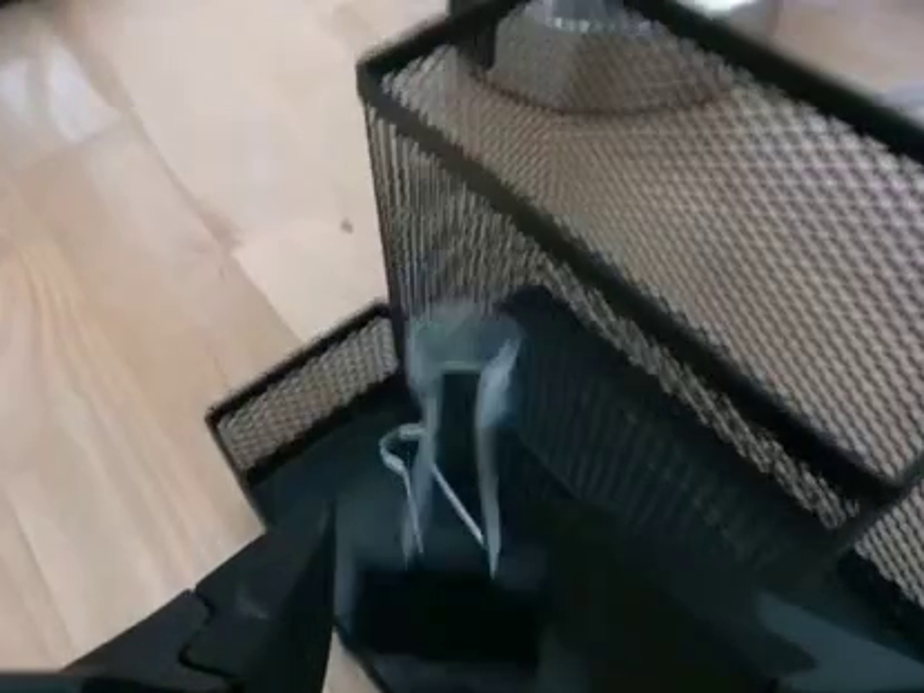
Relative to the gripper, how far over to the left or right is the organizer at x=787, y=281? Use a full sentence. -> Lining my fingers up with the organizer at x=787, y=281 takes a sideways move of 4.4 inches right.
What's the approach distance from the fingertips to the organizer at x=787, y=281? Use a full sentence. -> Looking down the gripper's axis, the fingertips are behind the organizer at x=787, y=281 by 4.6 inches.
